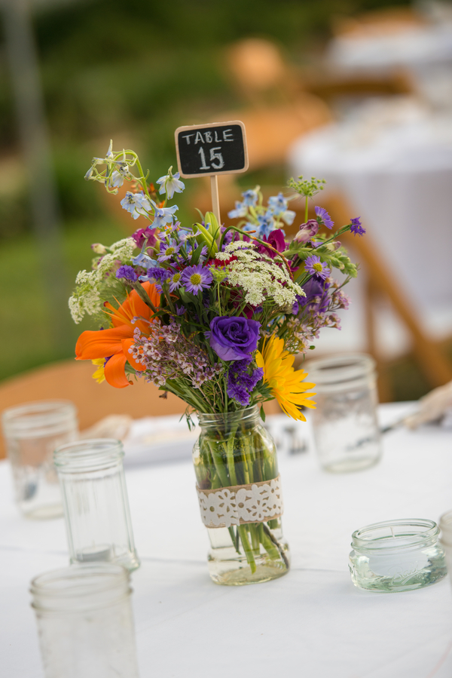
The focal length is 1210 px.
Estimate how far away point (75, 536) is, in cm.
113.4
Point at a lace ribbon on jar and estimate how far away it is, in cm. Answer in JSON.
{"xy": [241, 504], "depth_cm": 105.2}
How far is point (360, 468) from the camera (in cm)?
134.2
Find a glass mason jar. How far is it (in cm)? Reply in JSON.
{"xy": [241, 498], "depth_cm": 105.2}
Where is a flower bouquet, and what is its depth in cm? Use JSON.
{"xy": [217, 338], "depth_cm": 98.0}
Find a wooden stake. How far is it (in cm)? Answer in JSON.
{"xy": [215, 197], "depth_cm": 108.1}
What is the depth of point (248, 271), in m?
0.978
